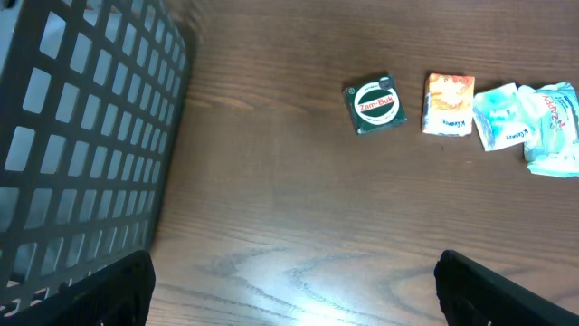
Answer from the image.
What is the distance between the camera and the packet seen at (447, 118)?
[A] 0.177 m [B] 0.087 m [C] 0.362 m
C
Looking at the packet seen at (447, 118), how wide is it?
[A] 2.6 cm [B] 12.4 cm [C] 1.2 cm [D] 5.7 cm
D
